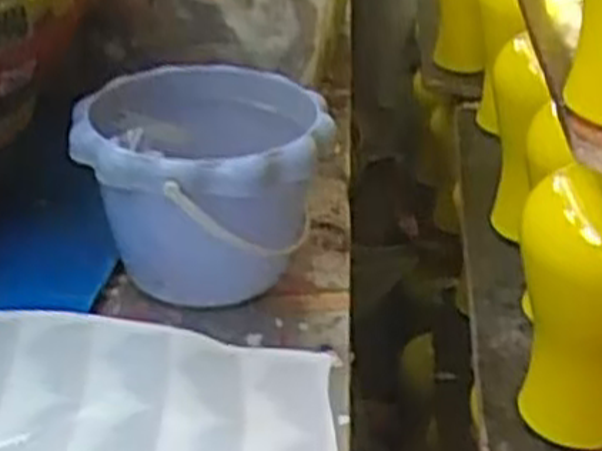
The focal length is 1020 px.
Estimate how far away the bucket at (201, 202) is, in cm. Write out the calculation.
Edge pixels: (68, 135), (335, 135)
Real span ≈ 17.7 cm
Apparent span = 335 - 68 = 267 px
Depth = focal length × real span / apparent span = 1020 × 17.7 / 267 = 67.6 cm
